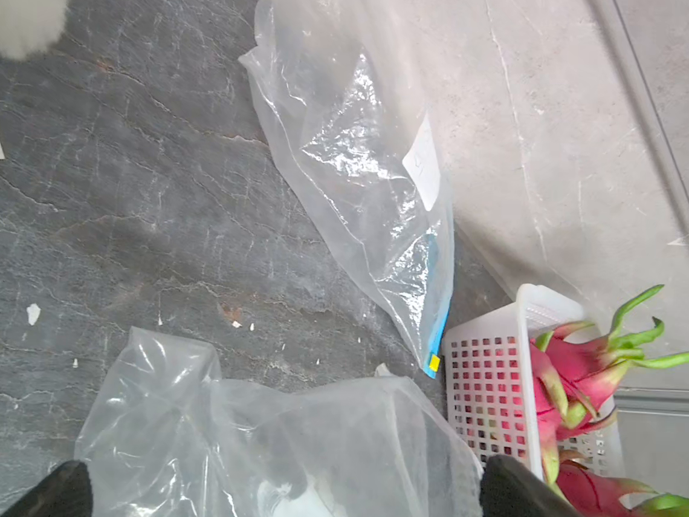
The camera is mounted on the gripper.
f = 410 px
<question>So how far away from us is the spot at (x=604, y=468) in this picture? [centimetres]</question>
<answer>I'd estimate 53.0 centimetres.</answer>
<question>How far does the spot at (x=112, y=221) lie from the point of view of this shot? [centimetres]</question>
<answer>23.9 centimetres or so.</answer>
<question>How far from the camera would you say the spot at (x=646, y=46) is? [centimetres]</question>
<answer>The camera is 39.4 centimetres from the spot at (x=646, y=46).</answer>
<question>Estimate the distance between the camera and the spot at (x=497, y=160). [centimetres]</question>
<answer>Depth: 52.3 centimetres.</answer>
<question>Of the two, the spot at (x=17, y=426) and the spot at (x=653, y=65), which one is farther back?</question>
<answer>The spot at (x=653, y=65) lies farther out.</answer>
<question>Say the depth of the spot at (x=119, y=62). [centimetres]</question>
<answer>26.1 centimetres.</answer>
